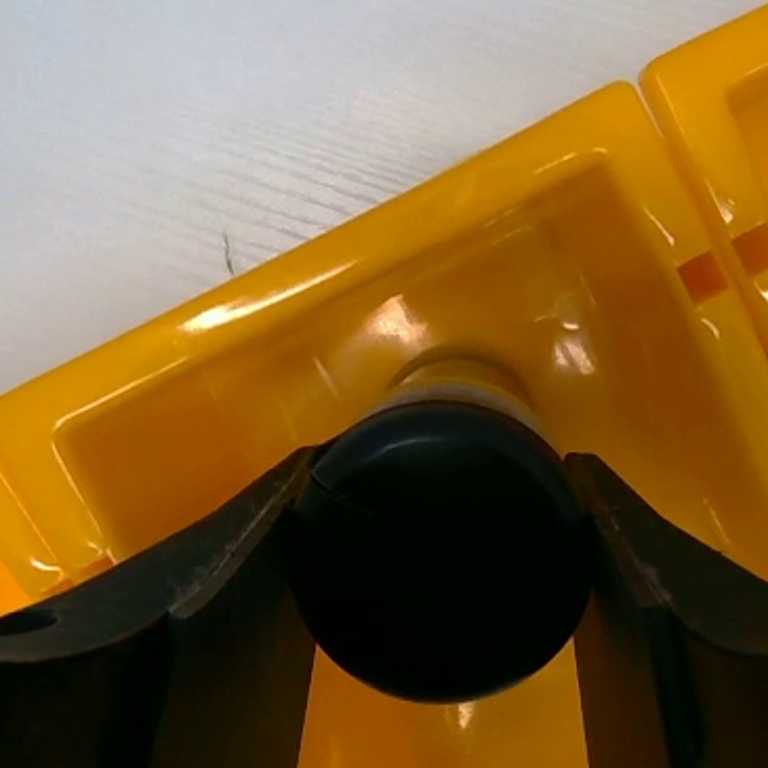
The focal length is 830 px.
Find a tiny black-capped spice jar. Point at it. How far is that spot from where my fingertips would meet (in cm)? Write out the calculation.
Where the fingertips would meet: pixel (449, 466), depth ≈ 14.9 cm
Tiny black-capped spice jar: pixel (436, 571), depth ≈ 10.6 cm
Forward = object depth − fingertip depth = 10.6 − 14.9 = -4.3 cm
Right of the fingertips ≈ 0.0 cm
Down from the fingertips ≈ 0.9 cm
Distance = √(forward² + right² + down²) = √((-4.3)² + 0.0² + 0.9²) = 4.4 cm
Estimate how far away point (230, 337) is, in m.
0.13
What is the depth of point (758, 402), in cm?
13.7
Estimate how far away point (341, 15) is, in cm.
20.2
